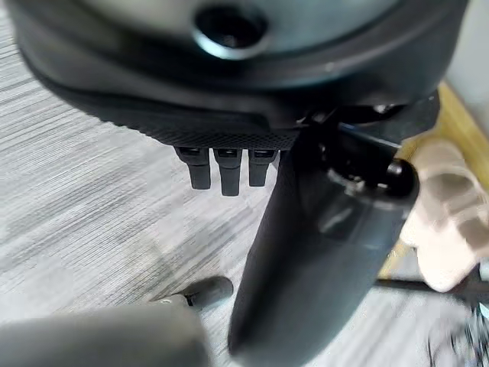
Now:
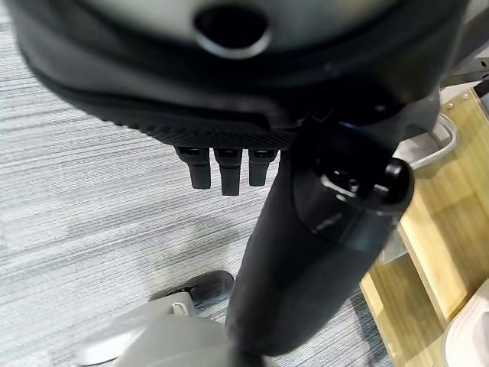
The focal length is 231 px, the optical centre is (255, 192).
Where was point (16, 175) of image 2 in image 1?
out of view
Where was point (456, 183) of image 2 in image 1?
hidden
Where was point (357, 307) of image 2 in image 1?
hidden
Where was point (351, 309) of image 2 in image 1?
hidden
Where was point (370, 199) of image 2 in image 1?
on the gripper
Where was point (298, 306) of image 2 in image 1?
on the gripper
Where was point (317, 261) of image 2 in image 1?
on the gripper
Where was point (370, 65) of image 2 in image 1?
on the gripper
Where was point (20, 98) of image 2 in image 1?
out of view
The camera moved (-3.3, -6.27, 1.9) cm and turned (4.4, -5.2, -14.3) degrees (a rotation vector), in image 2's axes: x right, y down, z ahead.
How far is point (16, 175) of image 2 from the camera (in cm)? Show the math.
In image 1: out of view, so can't triangulate
Estimated depth ≈ 49.3 cm
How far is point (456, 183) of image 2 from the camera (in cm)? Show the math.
In image 1: hidden, so can't triangulate
Estimated depth ≈ 44.9 cm
